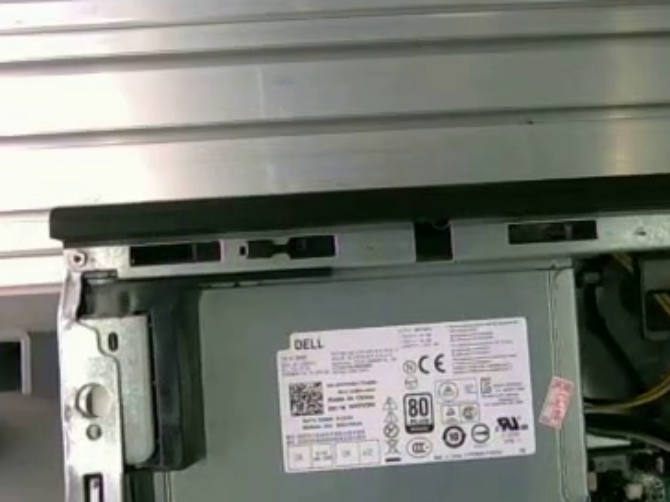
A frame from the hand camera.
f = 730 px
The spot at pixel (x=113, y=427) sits 0.209m from the camera.
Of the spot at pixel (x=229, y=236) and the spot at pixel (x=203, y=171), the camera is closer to the spot at pixel (x=229, y=236).
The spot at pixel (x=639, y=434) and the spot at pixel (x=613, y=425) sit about 0.013m from each other.
